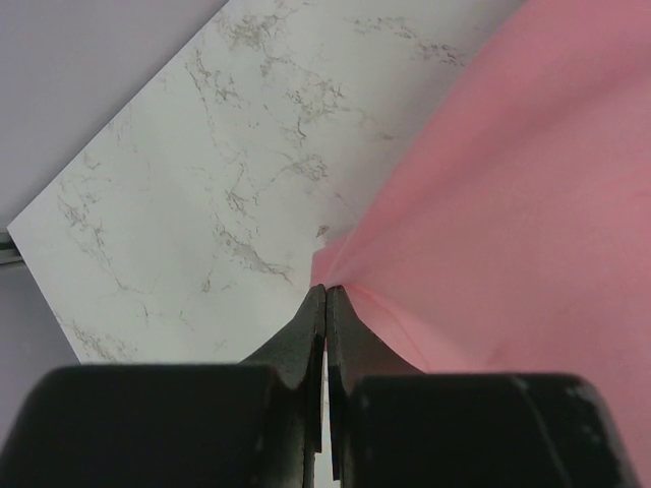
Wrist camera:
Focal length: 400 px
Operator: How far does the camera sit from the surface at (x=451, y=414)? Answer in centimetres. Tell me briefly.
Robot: The surface at (x=451, y=414) sits about 3.2 cm away.
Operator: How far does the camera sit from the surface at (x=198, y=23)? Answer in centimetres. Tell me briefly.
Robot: Estimated at 28.6 cm.
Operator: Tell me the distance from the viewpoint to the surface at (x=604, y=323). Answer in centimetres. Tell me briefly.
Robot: Its depth is about 19.7 cm.
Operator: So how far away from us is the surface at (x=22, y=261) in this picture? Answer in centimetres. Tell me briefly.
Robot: 42.5 cm from the camera.
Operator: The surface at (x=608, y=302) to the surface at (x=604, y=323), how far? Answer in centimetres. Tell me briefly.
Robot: Estimated: 1.1 cm.
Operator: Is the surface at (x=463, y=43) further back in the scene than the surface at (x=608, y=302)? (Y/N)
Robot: Y.
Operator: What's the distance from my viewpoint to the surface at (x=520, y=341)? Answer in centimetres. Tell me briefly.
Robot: Approximately 21.0 cm.
